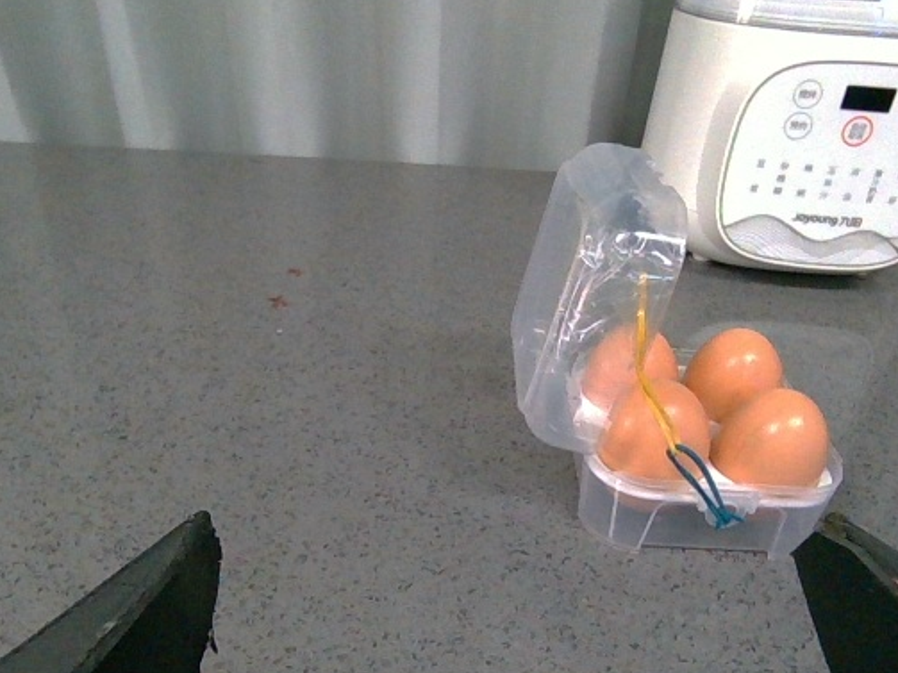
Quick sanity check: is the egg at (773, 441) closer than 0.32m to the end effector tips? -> Yes.
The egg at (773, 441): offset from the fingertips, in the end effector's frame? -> 0.110m to the right, 0.075m down and 0.135m forward.
